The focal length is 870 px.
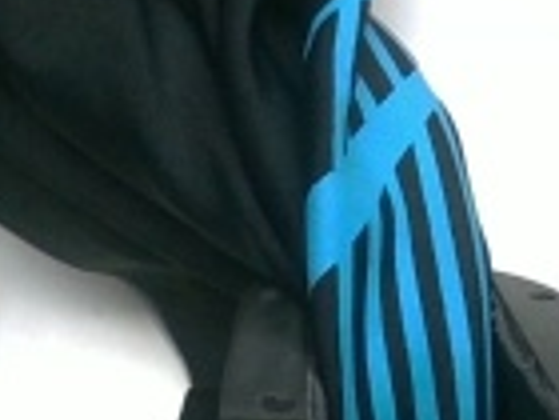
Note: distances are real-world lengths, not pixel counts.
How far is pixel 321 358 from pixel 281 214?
1.8cm

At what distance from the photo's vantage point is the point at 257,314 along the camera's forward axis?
9.2cm

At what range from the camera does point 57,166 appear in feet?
0.341

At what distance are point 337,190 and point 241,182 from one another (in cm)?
1.2

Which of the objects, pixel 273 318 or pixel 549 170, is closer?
pixel 273 318

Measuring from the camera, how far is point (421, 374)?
0.084 m

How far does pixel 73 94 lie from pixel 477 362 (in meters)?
0.052

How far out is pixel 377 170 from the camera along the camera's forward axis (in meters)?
0.092

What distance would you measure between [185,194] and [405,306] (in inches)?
1.09

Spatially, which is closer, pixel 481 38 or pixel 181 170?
pixel 181 170

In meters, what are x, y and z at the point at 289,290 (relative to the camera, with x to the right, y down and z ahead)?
(0.001, 0.009, 0.094)

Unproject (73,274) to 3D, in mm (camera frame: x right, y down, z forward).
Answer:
(-35, 11, 148)

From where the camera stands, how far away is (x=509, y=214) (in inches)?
5.94

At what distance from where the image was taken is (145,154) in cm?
9.8

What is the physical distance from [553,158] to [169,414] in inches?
3.16

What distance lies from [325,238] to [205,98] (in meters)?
0.023

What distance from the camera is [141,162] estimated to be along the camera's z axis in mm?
98

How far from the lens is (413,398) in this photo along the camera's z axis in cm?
8.3

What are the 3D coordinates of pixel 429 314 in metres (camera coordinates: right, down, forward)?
(0.015, 0.011, 0.086)

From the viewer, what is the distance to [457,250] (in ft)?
0.294
